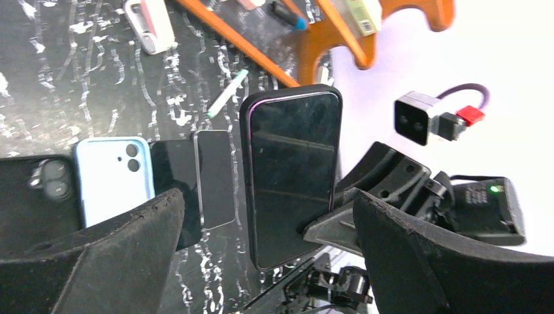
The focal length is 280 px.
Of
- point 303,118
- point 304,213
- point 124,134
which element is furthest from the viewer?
point 124,134

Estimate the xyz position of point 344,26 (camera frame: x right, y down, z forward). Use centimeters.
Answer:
(12.2, -22.3, 47.0)

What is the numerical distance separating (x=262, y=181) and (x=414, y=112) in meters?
0.168

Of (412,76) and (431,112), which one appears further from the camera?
(412,76)

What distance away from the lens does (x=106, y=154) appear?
1.014 ft

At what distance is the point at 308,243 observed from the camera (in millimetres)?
244

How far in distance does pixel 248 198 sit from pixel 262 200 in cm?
1.1

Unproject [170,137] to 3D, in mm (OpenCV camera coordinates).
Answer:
(-137, -30, 380)

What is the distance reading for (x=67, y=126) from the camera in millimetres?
284

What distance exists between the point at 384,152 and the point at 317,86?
12.2cm

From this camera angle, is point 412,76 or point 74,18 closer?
point 74,18

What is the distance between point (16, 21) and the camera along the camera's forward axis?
0.257 m

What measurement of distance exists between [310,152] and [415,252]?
0.124 meters

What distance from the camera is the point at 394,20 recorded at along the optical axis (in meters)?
0.730

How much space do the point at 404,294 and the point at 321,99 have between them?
129 millimetres

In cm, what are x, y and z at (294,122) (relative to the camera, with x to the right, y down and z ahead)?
(1.5, -2.4, 18.6)

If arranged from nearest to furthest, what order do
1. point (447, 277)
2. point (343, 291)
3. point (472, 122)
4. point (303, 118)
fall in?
point (447, 277) < point (303, 118) < point (472, 122) < point (343, 291)

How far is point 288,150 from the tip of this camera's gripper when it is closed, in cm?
5.2

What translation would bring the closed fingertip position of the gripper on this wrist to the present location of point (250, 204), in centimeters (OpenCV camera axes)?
(-1.3, 1.4, 5.2)

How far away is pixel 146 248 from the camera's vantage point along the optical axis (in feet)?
0.343

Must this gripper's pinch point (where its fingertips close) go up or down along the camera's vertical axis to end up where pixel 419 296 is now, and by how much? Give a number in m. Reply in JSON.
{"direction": "down", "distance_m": 0.022}

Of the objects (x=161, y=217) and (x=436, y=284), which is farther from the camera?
(x=161, y=217)

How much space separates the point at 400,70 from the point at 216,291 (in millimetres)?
677

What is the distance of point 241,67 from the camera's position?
50.0cm

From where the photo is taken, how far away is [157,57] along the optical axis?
0.368 meters

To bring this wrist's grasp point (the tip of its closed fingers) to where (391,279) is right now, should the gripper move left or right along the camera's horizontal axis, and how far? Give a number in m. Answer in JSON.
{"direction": "right", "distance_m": 0.045}

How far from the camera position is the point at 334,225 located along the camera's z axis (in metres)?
0.242
